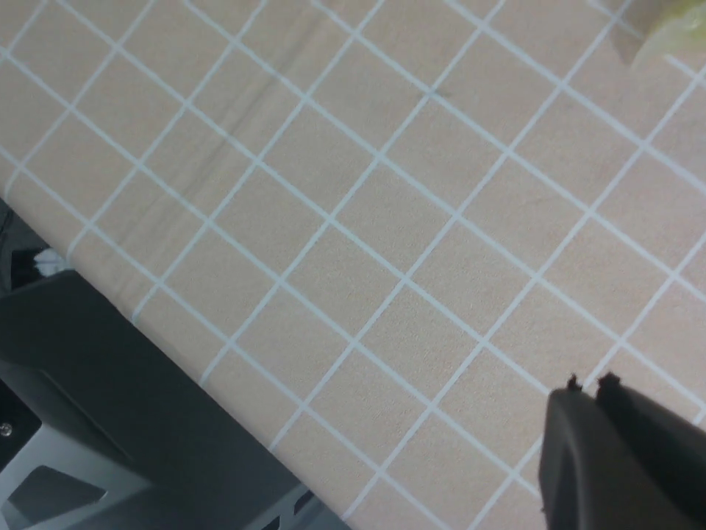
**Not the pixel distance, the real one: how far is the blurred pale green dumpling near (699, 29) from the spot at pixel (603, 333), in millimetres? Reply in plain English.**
Estimated: 152 mm.

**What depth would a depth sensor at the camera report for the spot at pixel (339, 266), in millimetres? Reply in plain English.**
Roughly 335 mm from the viewpoint.

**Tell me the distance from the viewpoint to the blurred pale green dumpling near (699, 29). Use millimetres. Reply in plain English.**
Its depth is about 328 mm.

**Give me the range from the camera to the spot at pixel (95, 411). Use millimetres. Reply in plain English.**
It's 597 mm away.

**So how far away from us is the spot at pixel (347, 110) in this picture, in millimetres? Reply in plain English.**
It's roughly 341 mm from the lens.

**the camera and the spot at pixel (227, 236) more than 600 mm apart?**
no

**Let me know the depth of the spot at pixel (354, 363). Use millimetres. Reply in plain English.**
It's about 330 mm away.

